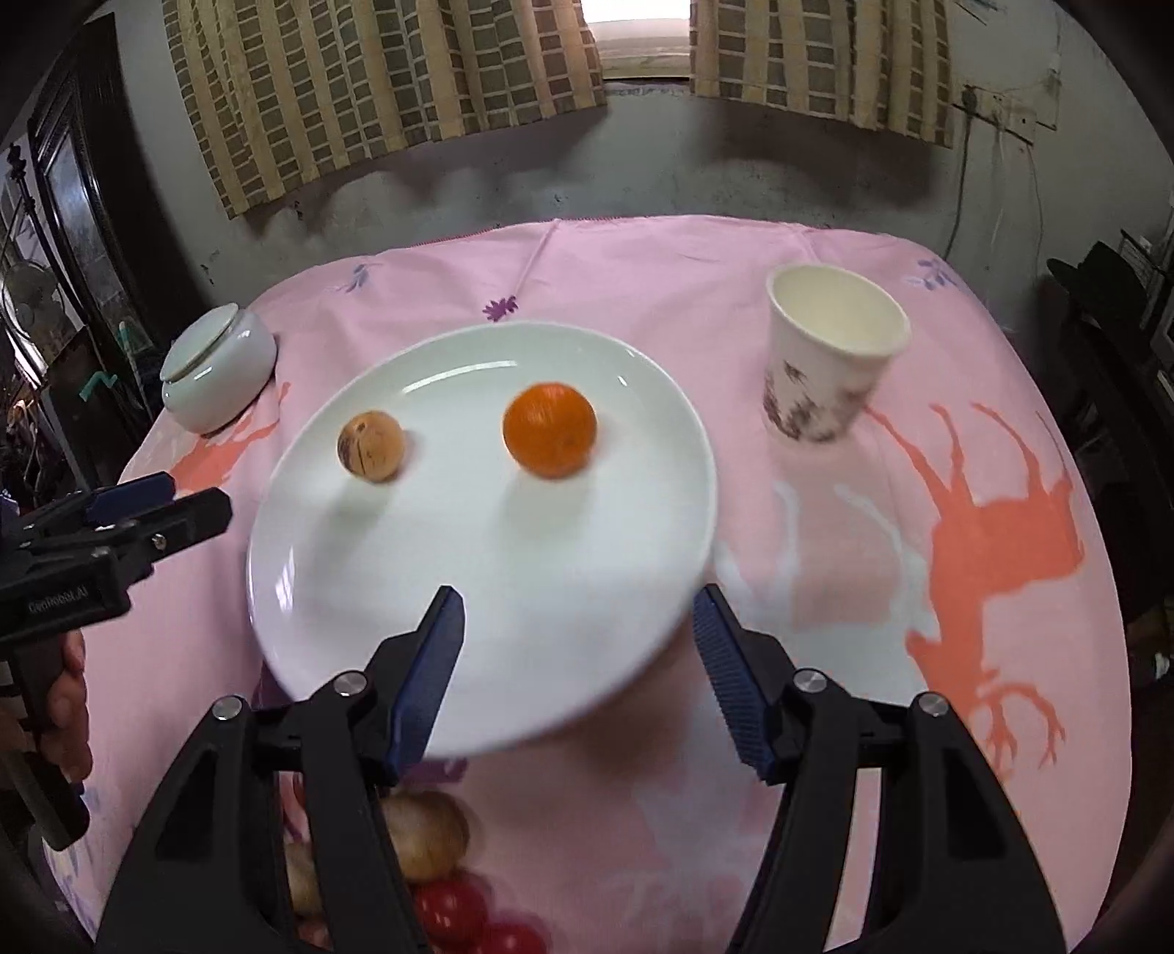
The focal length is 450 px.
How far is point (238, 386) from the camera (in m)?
0.328
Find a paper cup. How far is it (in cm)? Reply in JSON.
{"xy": [837, 329], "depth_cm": 20.3}
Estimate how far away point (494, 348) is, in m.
0.287
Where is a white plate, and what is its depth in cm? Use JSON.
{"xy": [577, 577], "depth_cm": 20.5}
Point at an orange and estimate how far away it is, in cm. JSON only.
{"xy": [548, 425], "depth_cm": 21.3}
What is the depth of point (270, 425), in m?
0.317
